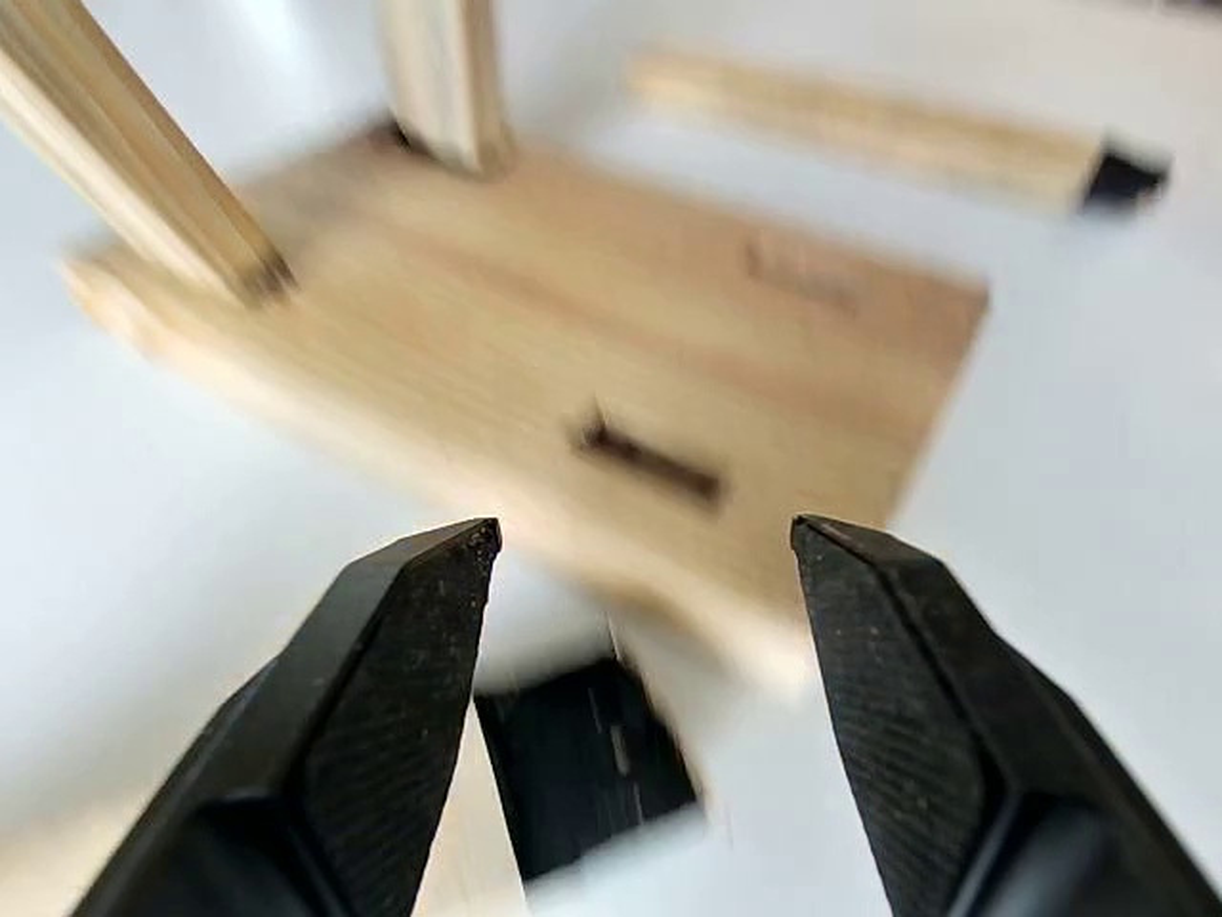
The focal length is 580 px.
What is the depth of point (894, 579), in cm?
6.9
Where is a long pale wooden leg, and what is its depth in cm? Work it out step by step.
Pixel: (159, 199)
Edge pixels: (81, 190), (170, 119)
Size in the image = √((170 − 81)² + (190 − 119)²) = 114 px
Real size ≈ 2.8 cm
Distance from the camera = focal length × real size ÷ size in the image = 580 × 2.8 ÷ 114 = 14.2 cm
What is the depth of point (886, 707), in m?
0.066
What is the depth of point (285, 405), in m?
0.165
